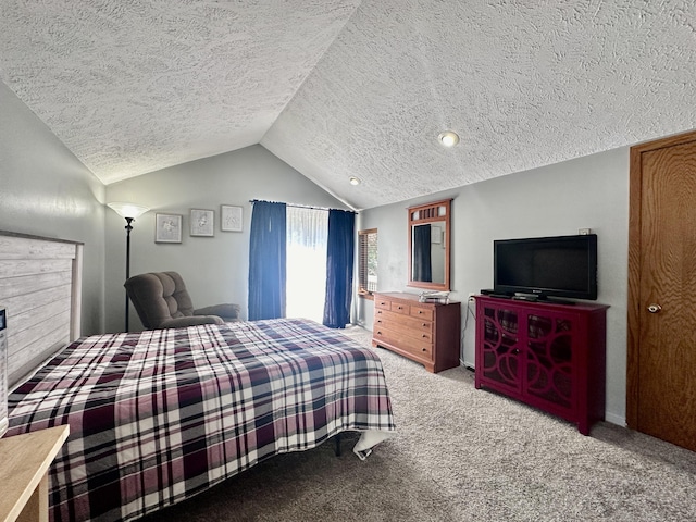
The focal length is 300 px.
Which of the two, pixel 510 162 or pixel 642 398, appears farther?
pixel 510 162

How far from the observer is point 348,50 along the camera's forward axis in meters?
2.22

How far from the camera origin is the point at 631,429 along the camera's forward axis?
85.0 inches

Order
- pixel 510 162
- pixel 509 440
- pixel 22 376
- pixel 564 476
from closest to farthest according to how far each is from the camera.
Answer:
pixel 22 376 → pixel 564 476 → pixel 509 440 → pixel 510 162

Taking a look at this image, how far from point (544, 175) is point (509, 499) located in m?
2.44

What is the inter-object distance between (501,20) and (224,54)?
5.24 feet

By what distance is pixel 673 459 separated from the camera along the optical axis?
1.82 metres

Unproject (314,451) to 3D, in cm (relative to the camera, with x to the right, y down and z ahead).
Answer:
(-20, 118, 188)

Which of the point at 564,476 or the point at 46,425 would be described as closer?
the point at 46,425

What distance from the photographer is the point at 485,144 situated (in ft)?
8.69

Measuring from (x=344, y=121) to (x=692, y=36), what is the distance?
2327mm

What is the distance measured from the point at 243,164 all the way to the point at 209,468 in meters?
3.86

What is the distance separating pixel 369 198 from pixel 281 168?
1409 millimetres

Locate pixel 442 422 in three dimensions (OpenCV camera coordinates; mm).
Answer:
(695, 1193, 2252)

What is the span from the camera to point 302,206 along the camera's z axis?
4.80m

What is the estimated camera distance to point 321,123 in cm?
323

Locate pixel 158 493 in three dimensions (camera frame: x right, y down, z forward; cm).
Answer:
(-76, 93, 122)

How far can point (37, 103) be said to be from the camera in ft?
5.43

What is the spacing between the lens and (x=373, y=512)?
4.68 feet

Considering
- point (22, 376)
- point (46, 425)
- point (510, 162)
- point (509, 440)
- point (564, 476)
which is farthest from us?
point (510, 162)

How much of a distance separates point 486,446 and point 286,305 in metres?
3.37

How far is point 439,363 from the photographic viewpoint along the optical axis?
3.26 meters
